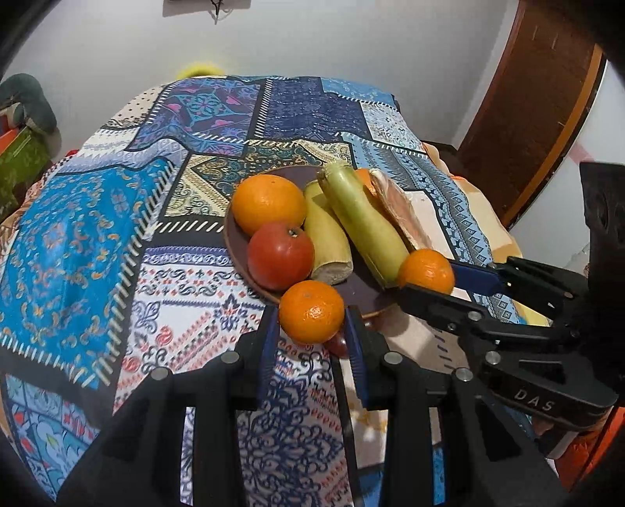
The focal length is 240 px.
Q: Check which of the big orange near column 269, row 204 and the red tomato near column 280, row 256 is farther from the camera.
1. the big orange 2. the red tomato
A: 1
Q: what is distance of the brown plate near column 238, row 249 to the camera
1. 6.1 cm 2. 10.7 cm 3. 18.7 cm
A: 3
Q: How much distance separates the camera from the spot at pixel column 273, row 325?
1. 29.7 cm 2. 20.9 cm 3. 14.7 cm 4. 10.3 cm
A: 4
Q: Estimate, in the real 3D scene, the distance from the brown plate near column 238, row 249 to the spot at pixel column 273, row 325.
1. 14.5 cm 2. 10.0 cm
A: 2
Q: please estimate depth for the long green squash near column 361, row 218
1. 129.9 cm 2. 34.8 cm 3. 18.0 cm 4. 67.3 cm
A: 3
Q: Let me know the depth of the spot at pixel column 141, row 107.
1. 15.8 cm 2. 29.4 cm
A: 2
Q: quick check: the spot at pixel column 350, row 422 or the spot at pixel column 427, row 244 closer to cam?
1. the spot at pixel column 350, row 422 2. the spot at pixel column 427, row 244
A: 1
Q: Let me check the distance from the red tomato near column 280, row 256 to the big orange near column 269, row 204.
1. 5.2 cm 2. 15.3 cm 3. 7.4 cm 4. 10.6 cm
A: 1
